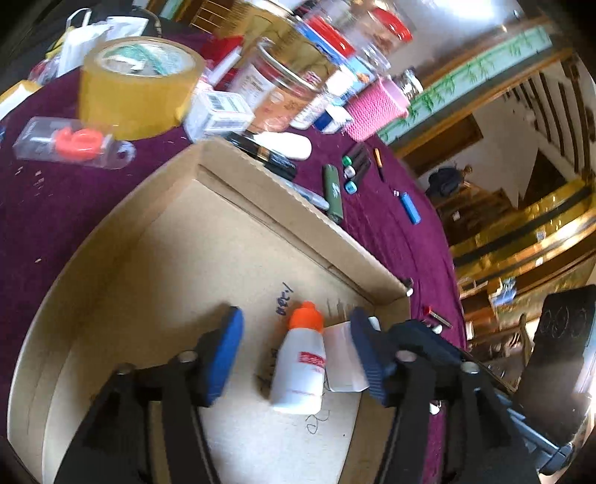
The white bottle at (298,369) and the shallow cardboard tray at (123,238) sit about 4.5 inches from each other.
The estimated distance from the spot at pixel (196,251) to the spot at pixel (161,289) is 1.3 inches.
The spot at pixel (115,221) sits 3.1 inches from the camera.
